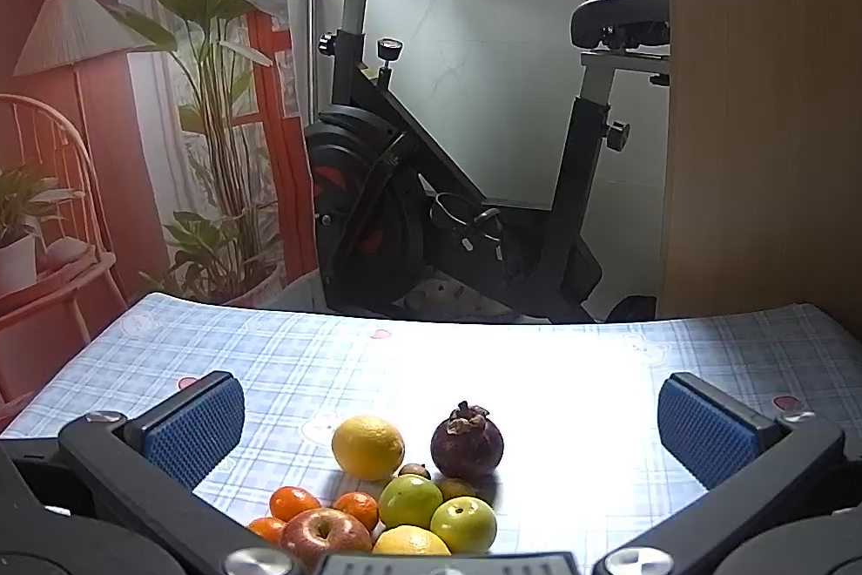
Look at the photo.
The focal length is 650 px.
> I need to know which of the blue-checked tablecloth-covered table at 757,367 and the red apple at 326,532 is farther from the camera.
The more distant is the blue-checked tablecloth-covered table.
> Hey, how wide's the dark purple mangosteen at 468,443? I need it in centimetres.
5.6 cm wide.
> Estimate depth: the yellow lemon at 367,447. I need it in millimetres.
About 490 mm.
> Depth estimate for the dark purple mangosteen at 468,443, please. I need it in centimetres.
48.3 cm, roughly.
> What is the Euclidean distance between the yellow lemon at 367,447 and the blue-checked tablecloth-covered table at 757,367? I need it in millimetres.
The distance is about 393 mm.
